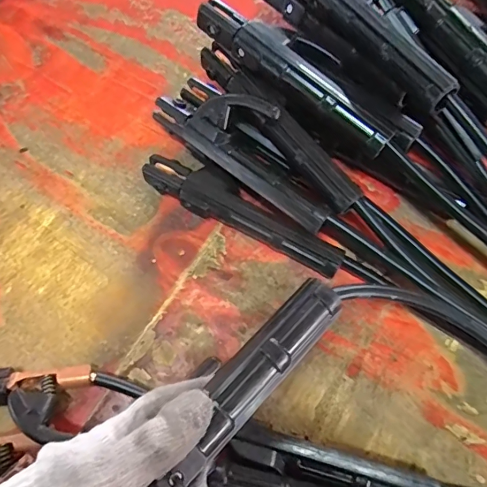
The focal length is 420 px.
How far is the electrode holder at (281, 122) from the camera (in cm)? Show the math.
Edge pixels: (206, 48), (350, 207)
True size ≈ 18.7 cm
Size in the image = √((350 - 206)² + (207 - 48)²) = 215 px
Depth = focal length · true size / size in the image = 420 · 18.7 / 215 = 36.5 cm
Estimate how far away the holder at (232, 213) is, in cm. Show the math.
Edge pixels: (144, 164), (343, 261)
True size ≈ 20.1 cm
Size in the image = √((343 - 144)² + (261 - 164)²) = 221 px
Depth = focal length · true size / size in the image = 420 · 20.1 / 221 = 38.2 cm
